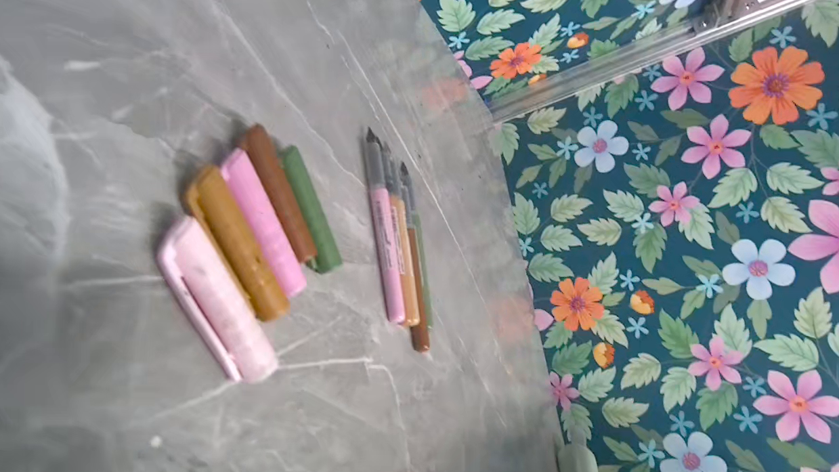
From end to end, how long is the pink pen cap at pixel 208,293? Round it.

6 centimetres.

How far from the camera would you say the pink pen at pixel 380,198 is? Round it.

29 centimetres.

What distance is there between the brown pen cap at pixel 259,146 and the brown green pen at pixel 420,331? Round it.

16 centimetres.

